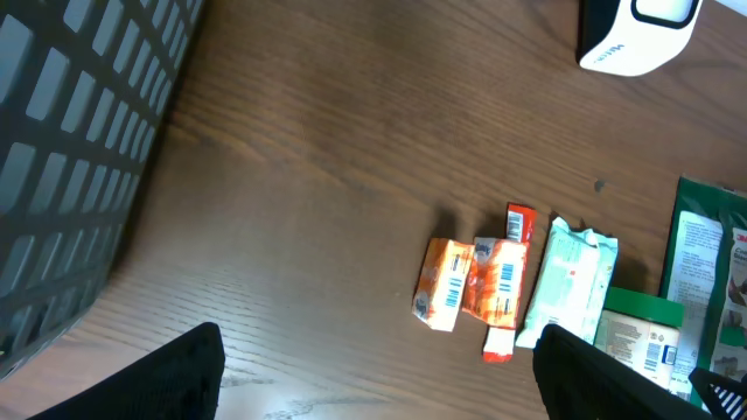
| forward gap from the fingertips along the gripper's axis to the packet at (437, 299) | 7.0 in |
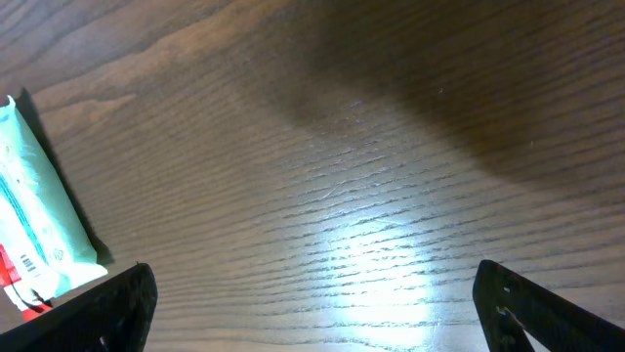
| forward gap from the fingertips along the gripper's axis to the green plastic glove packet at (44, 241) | 4.0 in |
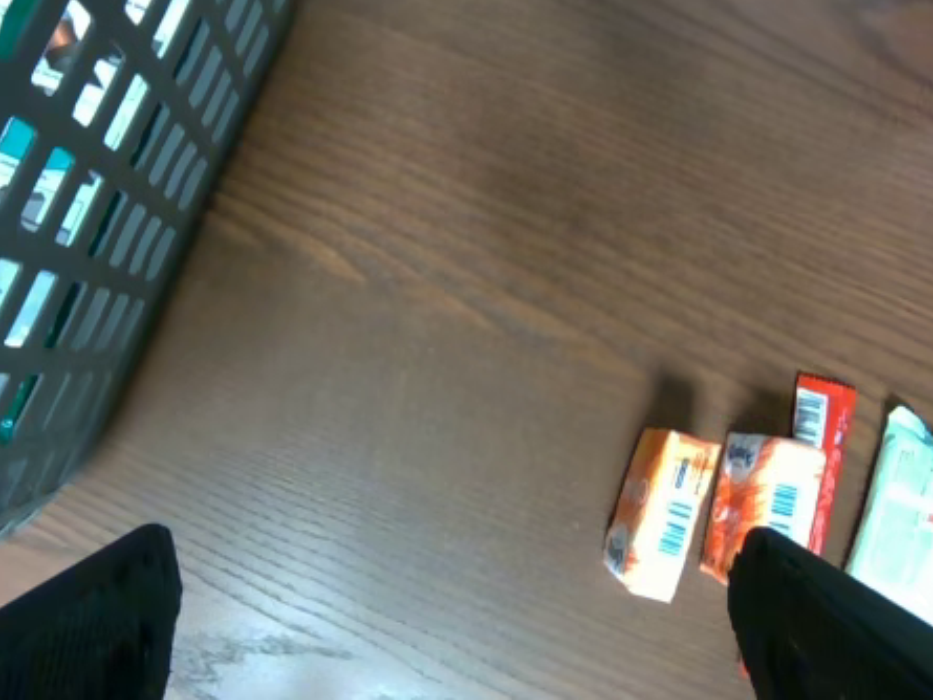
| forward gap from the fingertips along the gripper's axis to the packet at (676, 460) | 7.1 in |
